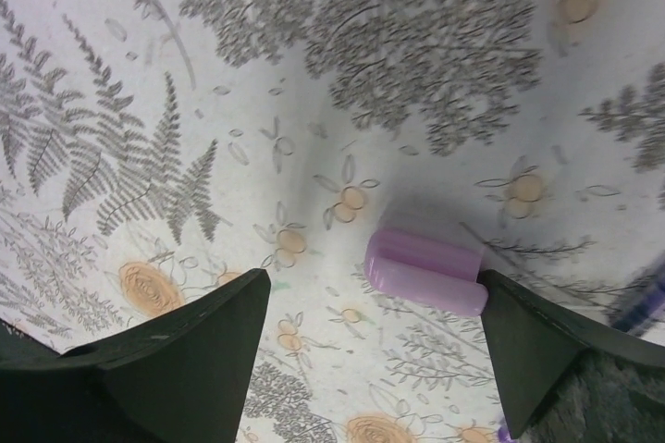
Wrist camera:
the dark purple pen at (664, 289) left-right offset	9.3 cm right
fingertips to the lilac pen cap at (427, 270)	2.1 cm
